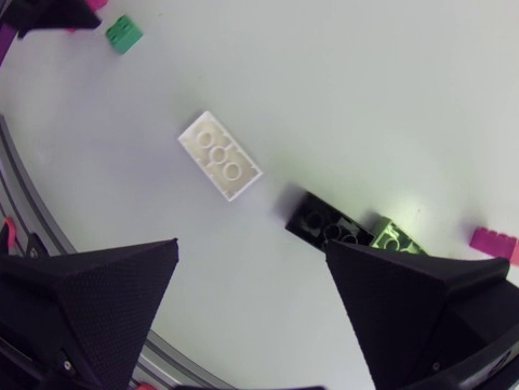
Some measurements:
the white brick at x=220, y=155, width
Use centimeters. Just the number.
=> 3.5
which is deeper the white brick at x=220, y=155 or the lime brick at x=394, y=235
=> white brick
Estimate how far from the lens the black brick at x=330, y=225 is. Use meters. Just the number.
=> 0.170
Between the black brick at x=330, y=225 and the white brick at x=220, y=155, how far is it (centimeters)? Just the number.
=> 10.2
